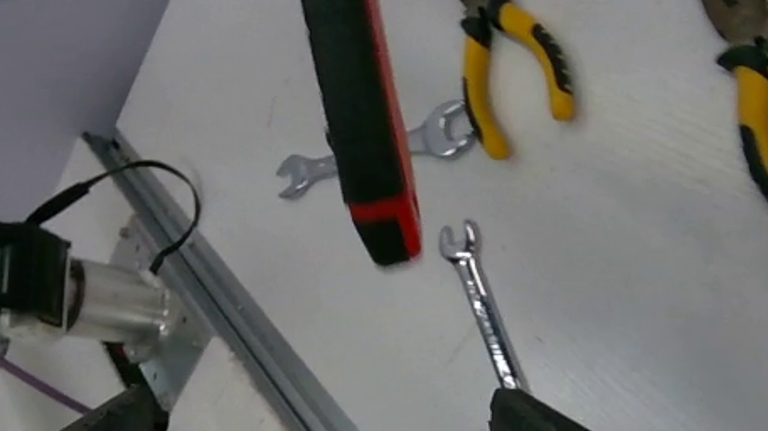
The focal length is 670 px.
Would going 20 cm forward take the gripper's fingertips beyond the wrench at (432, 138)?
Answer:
No.
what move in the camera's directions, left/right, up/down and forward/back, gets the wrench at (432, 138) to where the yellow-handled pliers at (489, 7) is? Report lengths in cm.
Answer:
Right 2.9 cm, up 7.0 cm, back 2.4 cm.
